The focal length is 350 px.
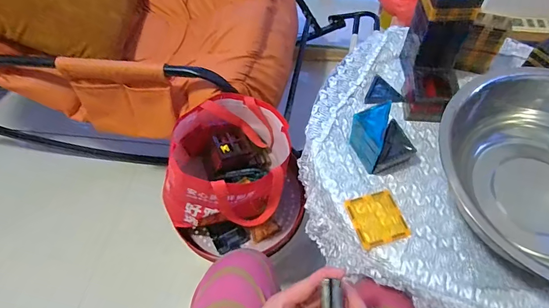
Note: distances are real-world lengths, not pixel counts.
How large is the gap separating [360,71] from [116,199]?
1051 mm

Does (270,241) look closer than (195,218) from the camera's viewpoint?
No

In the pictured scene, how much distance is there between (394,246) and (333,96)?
11.66 inches

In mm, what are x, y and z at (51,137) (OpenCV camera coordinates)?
(-817, -63, 1340)

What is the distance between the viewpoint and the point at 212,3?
3.629 feet

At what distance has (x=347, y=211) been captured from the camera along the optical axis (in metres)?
0.533

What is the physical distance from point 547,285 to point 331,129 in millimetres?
381

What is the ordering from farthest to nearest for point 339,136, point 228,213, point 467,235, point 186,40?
point 186,40 → point 228,213 → point 339,136 → point 467,235

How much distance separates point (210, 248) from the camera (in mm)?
853

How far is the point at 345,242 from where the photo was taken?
1.870ft

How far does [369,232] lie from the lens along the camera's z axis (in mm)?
514

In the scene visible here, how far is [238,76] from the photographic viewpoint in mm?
893

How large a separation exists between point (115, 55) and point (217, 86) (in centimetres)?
36.7

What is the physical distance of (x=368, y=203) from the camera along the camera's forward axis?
543 mm

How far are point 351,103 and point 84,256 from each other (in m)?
1.083

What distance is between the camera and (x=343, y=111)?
63.9 cm

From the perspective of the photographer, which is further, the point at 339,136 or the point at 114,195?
the point at 114,195

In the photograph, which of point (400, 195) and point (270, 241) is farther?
point (270, 241)

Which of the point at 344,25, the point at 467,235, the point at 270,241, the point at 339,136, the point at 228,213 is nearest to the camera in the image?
the point at 467,235

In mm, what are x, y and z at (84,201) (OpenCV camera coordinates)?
(-733, 182, 1416)

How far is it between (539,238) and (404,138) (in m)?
0.296

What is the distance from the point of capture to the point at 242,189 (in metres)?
0.674

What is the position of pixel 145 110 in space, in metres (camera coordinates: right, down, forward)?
(-0.339, -0.117, 0.946)
